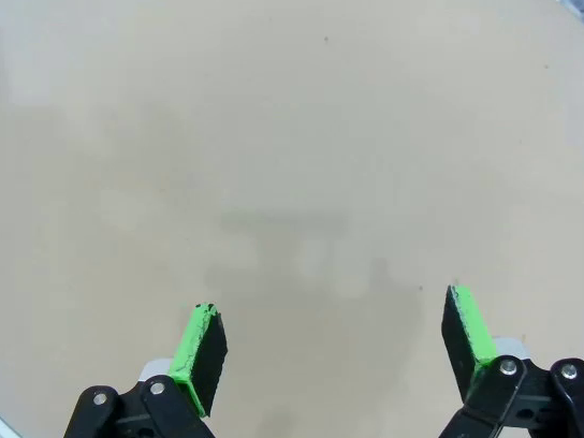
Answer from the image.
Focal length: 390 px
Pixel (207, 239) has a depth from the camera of 0.25 meters.
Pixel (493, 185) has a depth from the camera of 0.28 meters.
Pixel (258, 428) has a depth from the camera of 0.24 meters.
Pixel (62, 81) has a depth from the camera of 0.25 meters.
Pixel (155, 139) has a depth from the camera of 0.25 meters.
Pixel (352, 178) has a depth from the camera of 0.26 meters.
